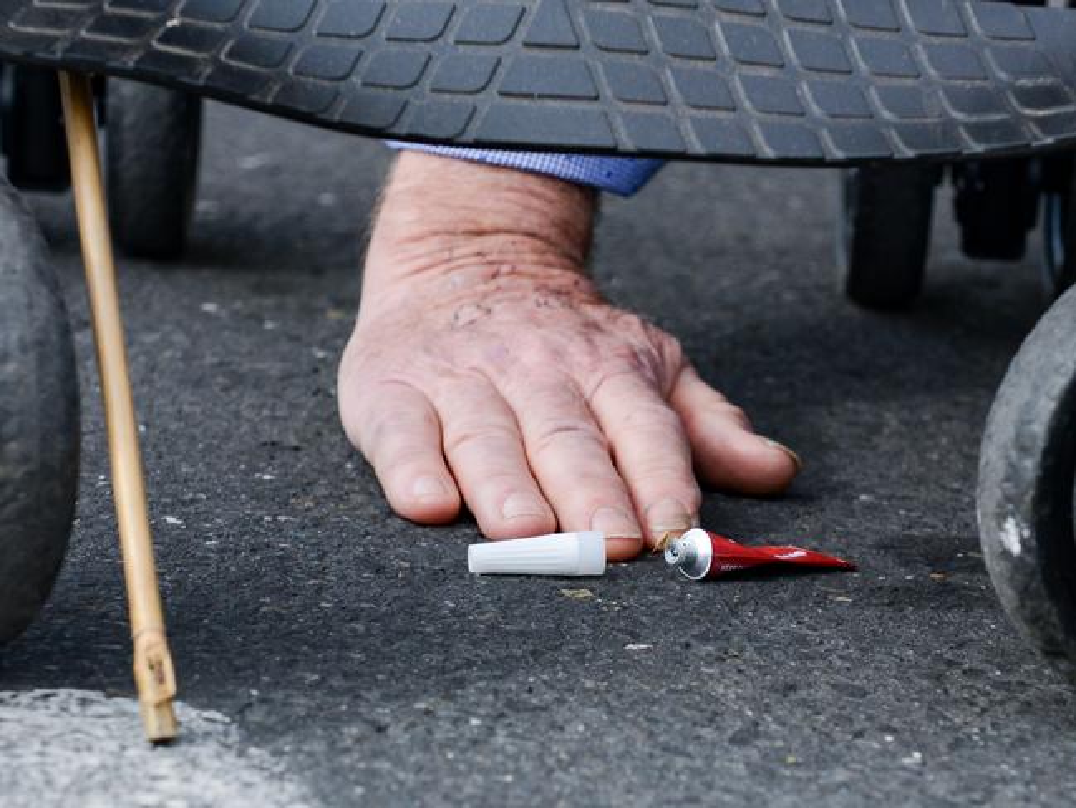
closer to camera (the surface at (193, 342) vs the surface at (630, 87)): the surface at (630, 87)
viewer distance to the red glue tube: 979 millimetres
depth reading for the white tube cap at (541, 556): 978 millimetres
